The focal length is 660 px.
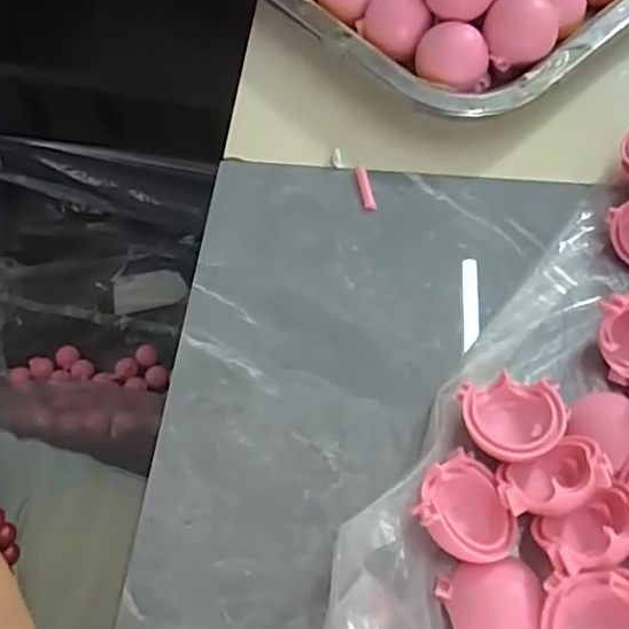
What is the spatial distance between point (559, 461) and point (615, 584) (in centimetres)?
3.7

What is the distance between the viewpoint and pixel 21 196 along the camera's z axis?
91.7 cm

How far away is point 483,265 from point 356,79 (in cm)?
9.3

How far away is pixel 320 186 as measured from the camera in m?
0.259

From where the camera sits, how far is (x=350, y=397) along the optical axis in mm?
221

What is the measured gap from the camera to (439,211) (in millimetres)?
252

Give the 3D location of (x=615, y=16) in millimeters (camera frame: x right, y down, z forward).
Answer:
(127, -126, 265)

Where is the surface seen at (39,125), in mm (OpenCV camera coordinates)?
(-373, -258, 899)

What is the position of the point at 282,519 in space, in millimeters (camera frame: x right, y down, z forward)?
(-9, 61, 205)

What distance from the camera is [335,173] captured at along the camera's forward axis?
10.29 inches

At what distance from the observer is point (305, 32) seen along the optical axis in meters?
0.282

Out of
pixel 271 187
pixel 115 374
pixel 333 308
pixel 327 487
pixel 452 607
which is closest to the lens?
pixel 452 607

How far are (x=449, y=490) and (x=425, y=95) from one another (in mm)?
148

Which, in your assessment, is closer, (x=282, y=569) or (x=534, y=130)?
(x=282, y=569)

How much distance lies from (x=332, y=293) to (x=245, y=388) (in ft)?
0.149

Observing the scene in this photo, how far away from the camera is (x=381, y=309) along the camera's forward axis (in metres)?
0.235

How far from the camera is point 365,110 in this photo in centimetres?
26.0

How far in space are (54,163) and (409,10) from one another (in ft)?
2.584

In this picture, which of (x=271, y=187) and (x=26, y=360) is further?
(x=26, y=360)

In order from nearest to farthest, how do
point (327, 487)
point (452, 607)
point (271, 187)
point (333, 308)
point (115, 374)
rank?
1. point (452, 607)
2. point (327, 487)
3. point (333, 308)
4. point (271, 187)
5. point (115, 374)

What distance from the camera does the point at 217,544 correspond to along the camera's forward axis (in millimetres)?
202

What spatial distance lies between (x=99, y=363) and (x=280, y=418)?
734mm

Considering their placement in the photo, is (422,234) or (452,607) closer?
(452,607)
